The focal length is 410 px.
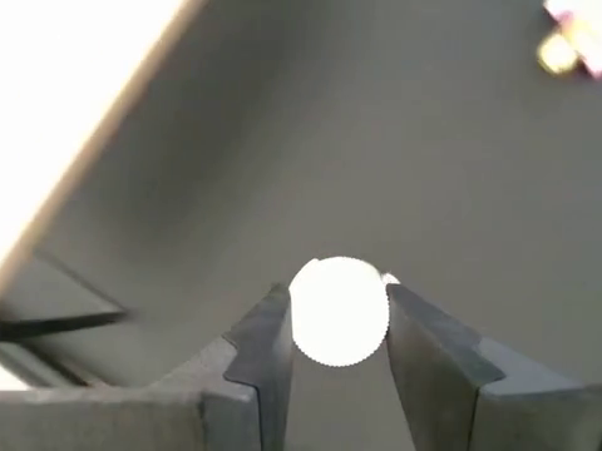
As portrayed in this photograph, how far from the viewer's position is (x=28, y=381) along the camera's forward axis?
0.928 feet

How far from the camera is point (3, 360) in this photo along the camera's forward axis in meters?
0.285

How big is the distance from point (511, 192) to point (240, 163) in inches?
7.91

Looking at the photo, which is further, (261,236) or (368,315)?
(261,236)

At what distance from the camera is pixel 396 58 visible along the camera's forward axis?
1.017 ft

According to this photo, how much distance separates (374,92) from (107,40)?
0.216 meters

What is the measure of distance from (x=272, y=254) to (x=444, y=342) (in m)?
0.236

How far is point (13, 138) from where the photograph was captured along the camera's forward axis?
1.056ft

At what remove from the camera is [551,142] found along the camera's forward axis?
29.6 cm

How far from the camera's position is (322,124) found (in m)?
0.308

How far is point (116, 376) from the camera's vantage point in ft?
0.974

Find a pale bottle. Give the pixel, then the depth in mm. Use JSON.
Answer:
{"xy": [339, 311], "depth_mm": 93}

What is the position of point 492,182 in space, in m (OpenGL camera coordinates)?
(0.140, 0.032, -0.295)

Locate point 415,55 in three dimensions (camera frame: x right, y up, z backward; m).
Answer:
(0.088, 0.130, -0.309)

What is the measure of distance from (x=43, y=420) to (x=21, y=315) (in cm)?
33.3

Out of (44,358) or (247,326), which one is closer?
(247,326)

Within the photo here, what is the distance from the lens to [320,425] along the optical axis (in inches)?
11.18

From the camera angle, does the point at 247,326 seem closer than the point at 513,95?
Yes
